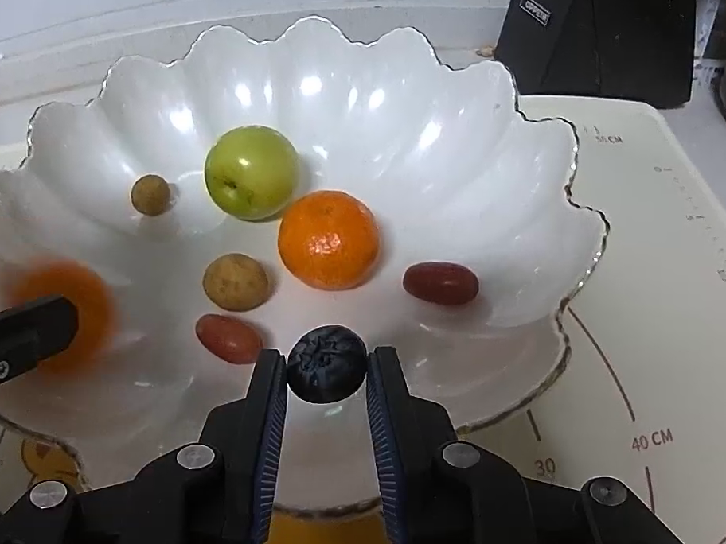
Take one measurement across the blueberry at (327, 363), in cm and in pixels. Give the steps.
Actual span ≈ 2.0 cm
Opposite edges: (327, 326), (327, 403)
Apparent span = 403 - 326 = 77 px
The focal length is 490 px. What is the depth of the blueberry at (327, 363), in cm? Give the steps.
Depth = focal length · actual span / apparent span = 490 · 2.0 / 77 = 12.7 cm
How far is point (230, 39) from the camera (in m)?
0.29
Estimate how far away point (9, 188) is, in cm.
21.4
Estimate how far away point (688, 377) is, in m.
0.19
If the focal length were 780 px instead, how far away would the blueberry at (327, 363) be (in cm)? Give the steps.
Depth = focal length · actual span / apparent span = 780 · 2.0 / 77 = 20.3 cm
